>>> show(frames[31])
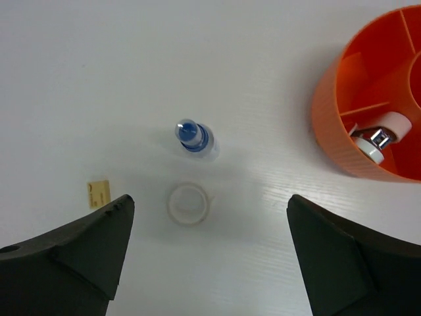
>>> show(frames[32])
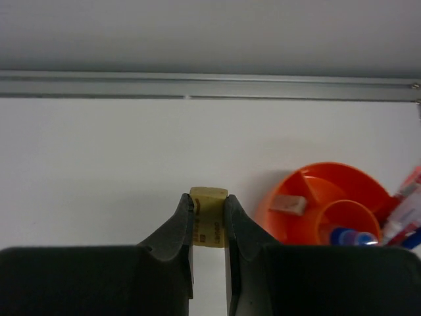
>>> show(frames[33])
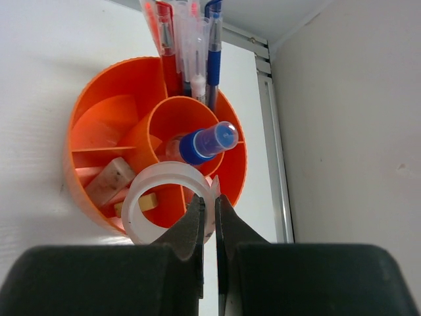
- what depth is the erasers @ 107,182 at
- I'd estimate 19.3 centimetres.
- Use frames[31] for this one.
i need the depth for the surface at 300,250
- The depth is 12.8 centimetres.
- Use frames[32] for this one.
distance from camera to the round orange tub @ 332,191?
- It's 30.7 centimetres away.
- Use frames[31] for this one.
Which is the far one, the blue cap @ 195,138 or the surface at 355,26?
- The surface at 355,26.
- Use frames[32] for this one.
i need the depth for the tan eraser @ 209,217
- 13.7 centimetres, roughly.
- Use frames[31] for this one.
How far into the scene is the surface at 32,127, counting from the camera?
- The camera is 32.7 centimetres from the surface at 32,127.
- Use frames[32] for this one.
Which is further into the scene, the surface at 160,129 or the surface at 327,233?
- The surface at 160,129.
